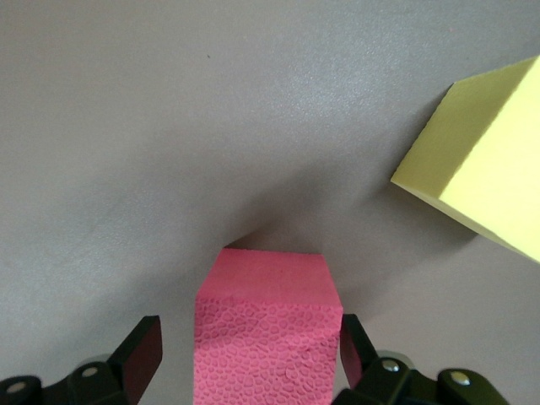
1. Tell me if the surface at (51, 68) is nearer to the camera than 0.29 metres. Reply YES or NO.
YES
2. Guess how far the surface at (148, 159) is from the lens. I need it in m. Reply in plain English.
The surface at (148, 159) has a depth from the camera of 0.181 metres.
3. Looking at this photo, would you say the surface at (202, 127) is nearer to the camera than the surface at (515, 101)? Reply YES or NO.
NO
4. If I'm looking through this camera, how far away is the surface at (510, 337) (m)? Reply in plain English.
Relative to the camera, the surface at (510, 337) sits at a depth of 0.196 metres.
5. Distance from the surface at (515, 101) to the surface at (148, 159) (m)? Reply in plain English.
The vector from the surface at (148, 159) to the surface at (515, 101) has a length of 0.170 metres.
